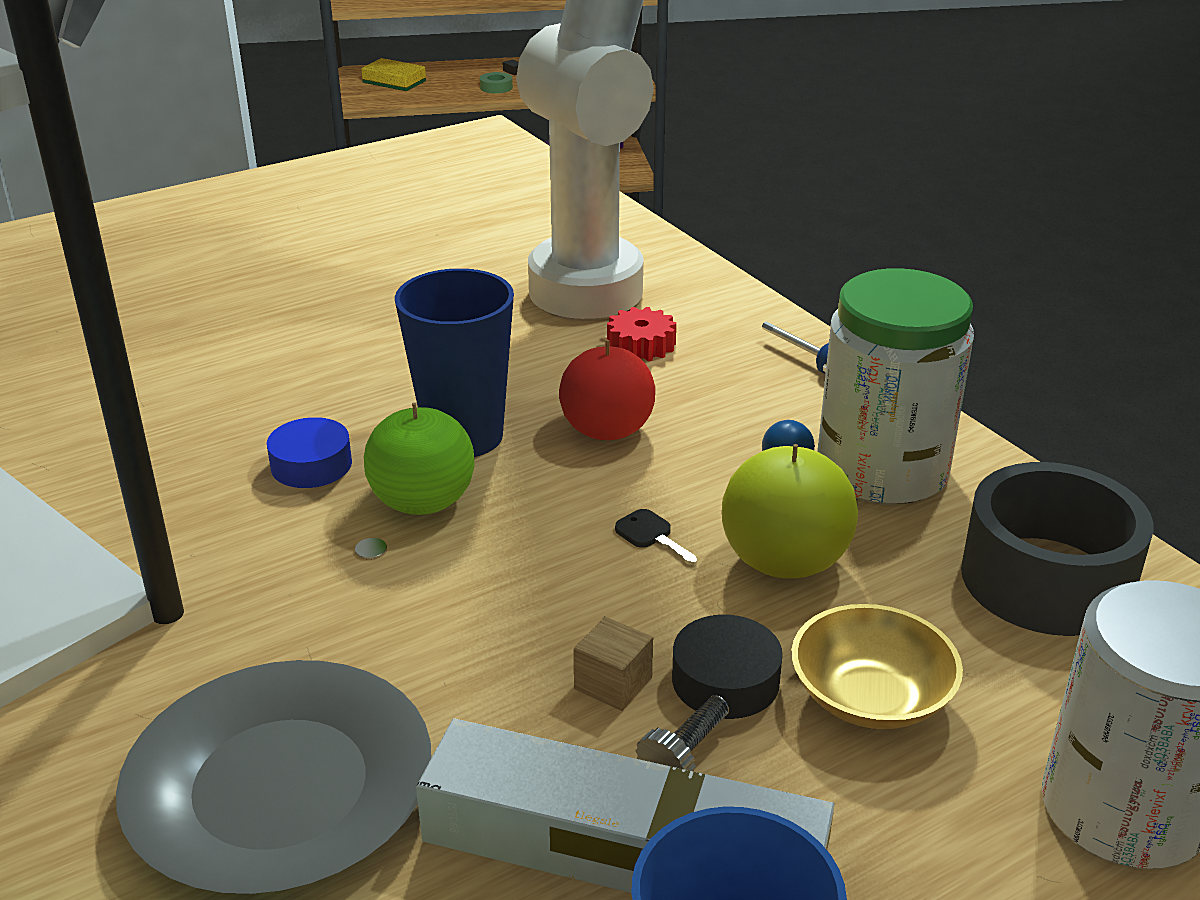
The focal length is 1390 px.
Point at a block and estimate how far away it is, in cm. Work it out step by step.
Position in the image: (613, 663)
Opposite edges: (596, 699), (628, 627)
Size in the image = sqrt((628 - 596)^2 + (699 - 627)^2) = 79 px
Real size ≈ 3.9 cm
Depth = focal length * real size / size in the image = 1390 * 3.9 / 79 = 68.6 cm
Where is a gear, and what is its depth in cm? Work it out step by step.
Position in the image: (642, 332)
Opposite edges: (607, 334), (675, 334)
Size in the image = 675 - 607 = 68 px
Real size ≈ 4.8 cm
Depth = focal length * real size / size in the image = 1390 * 4.8 / 68 = 98.1 cm
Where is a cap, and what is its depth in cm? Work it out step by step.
Position in the image: (727, 664)
Opposite edges: (672, 664), (780, 669)
Size in the image = sqrt((780 - 672)^2 + (669 - 664)^2) = 108 px
Real size ≈ 5.4 cm
Depth = focal length * real size / size in the image = 1390 * 5.4 / 108 = 69.5 cm
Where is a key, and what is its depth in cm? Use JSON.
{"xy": [650, 532], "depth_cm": 80.8}
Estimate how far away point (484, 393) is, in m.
0.85
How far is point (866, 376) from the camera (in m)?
0.79
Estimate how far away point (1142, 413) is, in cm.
228.0
